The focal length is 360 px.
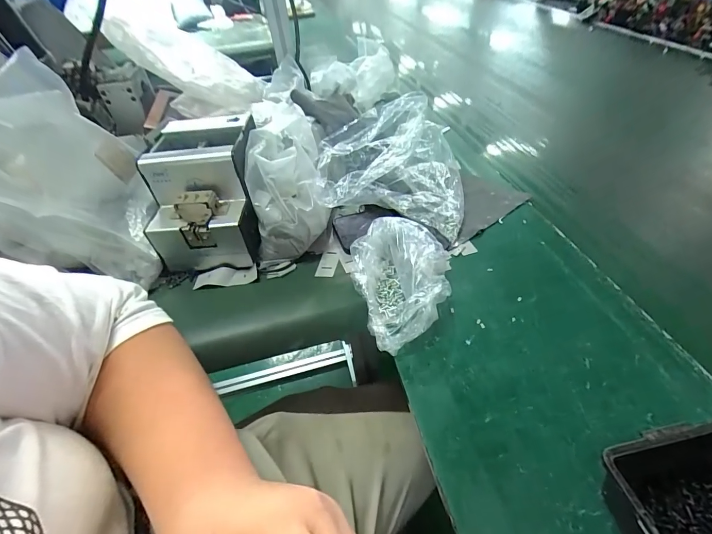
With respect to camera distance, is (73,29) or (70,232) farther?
(73,29)

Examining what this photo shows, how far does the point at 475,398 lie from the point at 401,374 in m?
0.076

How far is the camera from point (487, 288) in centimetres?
45.1

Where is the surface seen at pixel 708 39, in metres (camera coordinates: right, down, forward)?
(0.963, -0.621, 0.991)

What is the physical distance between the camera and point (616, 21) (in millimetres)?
1216

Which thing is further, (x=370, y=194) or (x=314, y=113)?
(x=314, y=113)

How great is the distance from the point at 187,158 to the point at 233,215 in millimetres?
87

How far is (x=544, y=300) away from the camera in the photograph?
0.428m

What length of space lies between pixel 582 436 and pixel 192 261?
488mm

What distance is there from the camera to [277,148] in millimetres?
496

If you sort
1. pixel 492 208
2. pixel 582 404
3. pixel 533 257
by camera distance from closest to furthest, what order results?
pixel 582 404 < pixel 533 257 < pixel 492 208

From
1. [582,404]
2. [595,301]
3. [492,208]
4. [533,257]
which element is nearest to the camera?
[582,404]

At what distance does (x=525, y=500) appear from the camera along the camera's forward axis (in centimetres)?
29.6

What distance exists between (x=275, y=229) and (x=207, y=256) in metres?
0.106

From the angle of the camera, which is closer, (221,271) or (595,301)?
(595,301)

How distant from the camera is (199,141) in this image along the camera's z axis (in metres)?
0.480

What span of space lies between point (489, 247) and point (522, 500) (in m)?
0.308

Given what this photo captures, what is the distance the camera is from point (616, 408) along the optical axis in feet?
1.109

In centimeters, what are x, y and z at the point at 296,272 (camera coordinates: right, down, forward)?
(-8.0, 0.7, 48.9)

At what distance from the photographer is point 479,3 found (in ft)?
6.073

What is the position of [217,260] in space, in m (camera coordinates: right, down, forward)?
(-0.190, -0.010, 0.497)

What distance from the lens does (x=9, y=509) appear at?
171 millimetres

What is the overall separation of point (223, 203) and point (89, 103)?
1.061 ft
